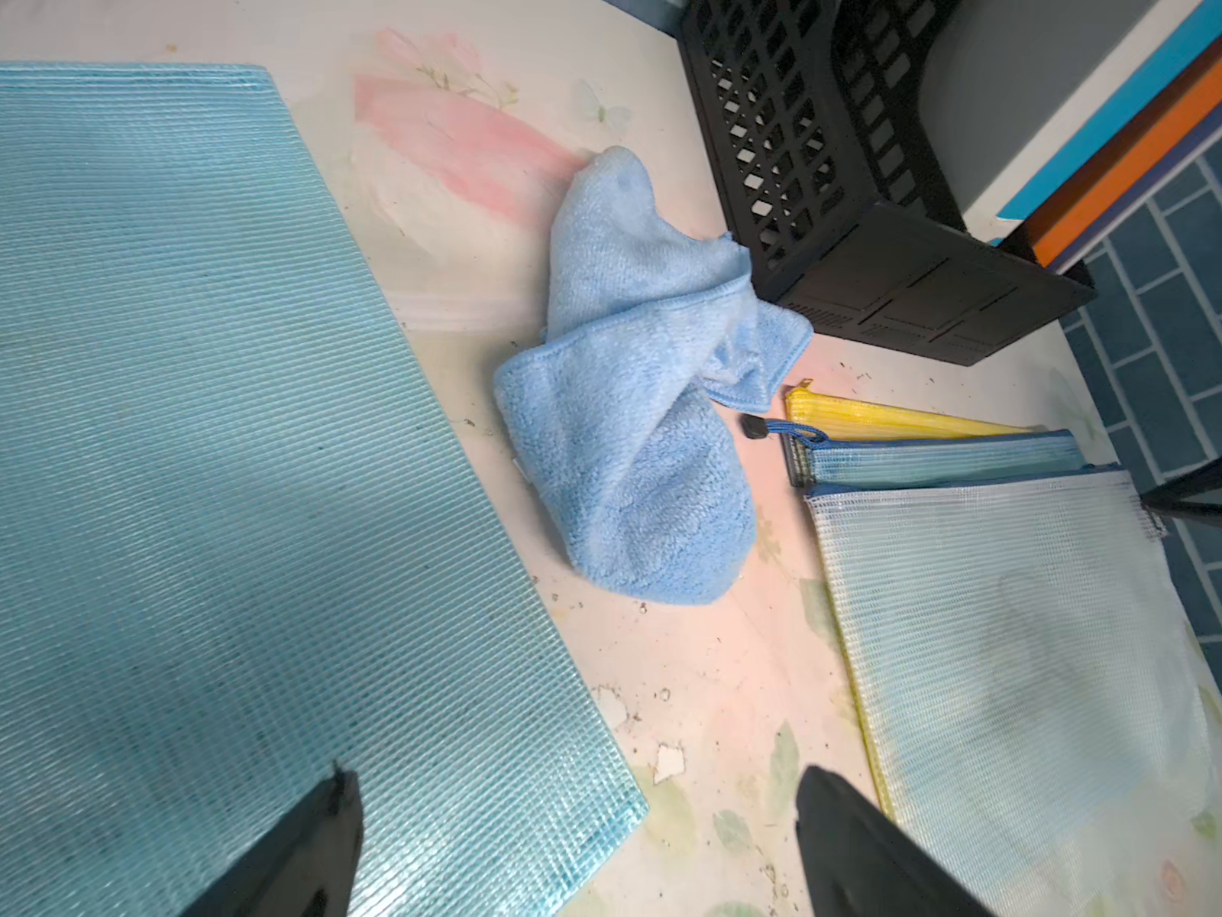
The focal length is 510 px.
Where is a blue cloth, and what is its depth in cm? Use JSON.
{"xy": [667, 335], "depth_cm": 20.3}
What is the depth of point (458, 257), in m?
0.243
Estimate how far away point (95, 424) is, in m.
0.162
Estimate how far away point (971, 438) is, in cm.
38.7
